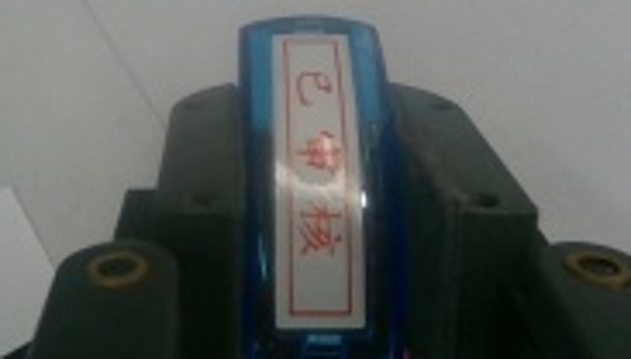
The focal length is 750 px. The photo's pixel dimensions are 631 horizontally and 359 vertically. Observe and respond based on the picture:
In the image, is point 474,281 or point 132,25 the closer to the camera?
point 474,281

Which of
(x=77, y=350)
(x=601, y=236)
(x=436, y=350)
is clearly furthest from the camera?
(x=601, y=236)

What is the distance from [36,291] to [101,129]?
0.04 metres

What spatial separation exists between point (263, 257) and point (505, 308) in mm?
26

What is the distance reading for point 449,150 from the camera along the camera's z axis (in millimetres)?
87

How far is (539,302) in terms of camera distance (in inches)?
2.86

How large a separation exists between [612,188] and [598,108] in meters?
0.02

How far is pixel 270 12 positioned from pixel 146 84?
1.36 inches

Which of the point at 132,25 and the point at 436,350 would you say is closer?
the point at 436,350

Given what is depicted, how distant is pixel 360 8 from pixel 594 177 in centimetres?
6.4

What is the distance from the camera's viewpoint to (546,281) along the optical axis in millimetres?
73

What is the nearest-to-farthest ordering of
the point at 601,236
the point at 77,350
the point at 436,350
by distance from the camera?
the point at 77,350 < the point at 436,350 < the point at 601,236

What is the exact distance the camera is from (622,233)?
6.21 inches

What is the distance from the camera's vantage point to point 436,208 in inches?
3.15

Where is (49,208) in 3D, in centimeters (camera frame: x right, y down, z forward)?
(-5.8, 0.6, 15.9)

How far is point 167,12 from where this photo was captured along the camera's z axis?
177mm

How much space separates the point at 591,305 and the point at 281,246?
3.3 cm

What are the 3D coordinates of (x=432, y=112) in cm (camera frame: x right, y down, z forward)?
(1.5, -0.9, 9.7)

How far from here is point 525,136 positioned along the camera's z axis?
16.5cm

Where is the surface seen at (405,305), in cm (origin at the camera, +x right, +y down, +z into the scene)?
(1.0, 1.4, 8.9)

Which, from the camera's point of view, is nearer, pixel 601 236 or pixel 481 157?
pixel 481 157

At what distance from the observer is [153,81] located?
171 millimetres

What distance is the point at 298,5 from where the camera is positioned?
0.584ft
